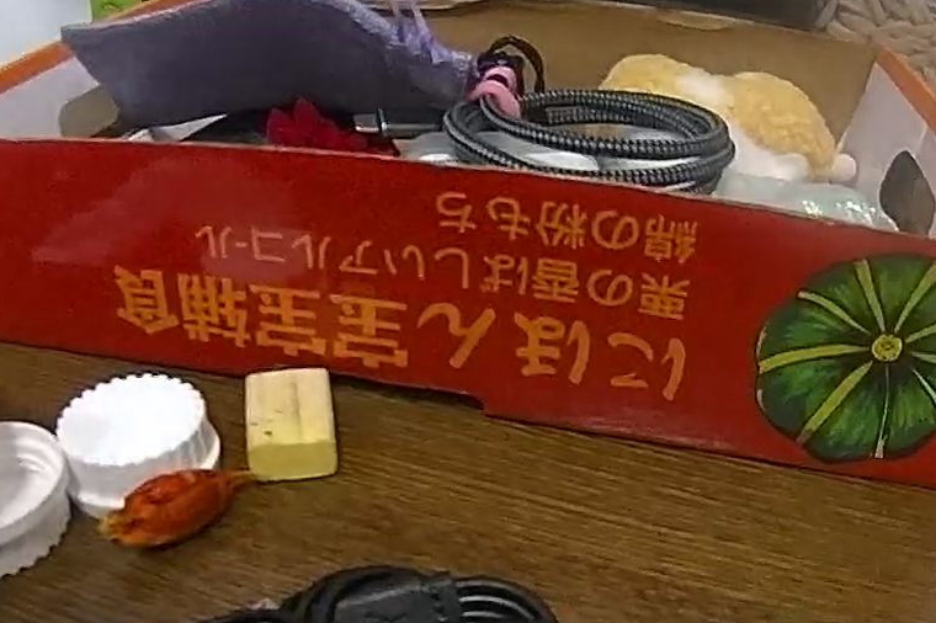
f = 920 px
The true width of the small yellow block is 2.2 centimeters.
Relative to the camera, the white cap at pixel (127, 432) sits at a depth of 21.2 centimeters.
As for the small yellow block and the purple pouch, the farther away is the purple pouch.
